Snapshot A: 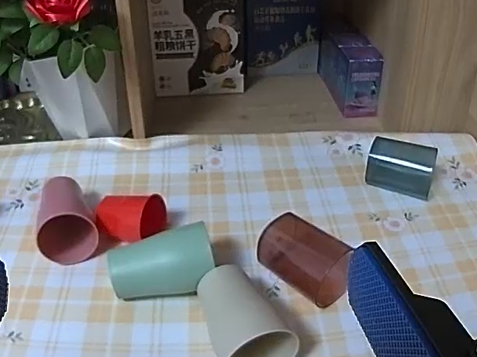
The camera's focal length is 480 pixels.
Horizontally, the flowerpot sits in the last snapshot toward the left.
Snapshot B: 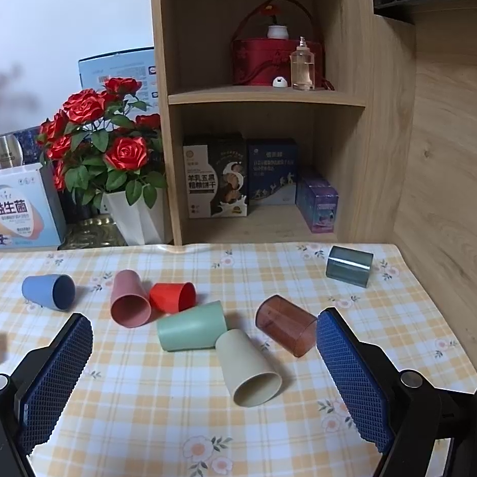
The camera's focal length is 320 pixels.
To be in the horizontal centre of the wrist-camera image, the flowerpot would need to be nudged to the right.
